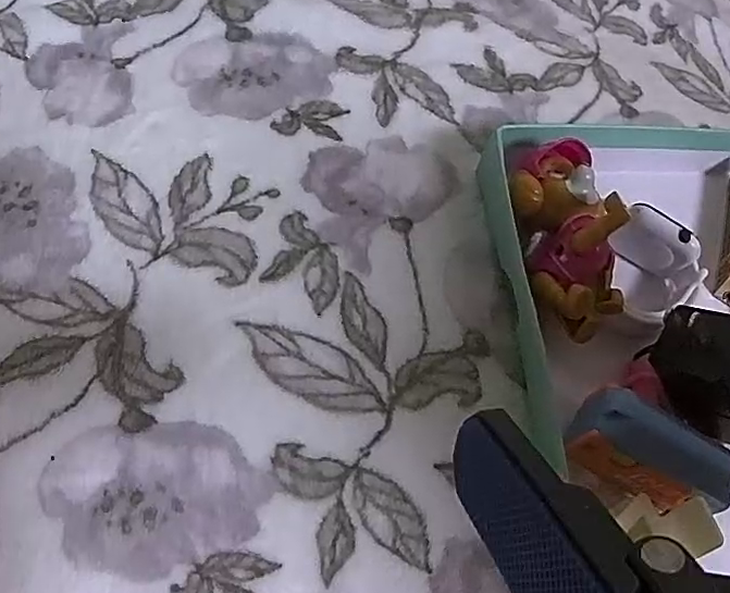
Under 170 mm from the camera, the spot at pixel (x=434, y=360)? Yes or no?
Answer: No.
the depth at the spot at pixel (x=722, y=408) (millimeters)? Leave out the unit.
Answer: 216
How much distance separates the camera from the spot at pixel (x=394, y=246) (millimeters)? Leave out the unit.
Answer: 270
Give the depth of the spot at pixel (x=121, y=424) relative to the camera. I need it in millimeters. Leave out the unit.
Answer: 218
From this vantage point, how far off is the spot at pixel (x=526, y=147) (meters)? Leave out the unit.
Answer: 0.279
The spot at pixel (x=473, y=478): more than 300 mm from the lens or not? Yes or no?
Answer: No.
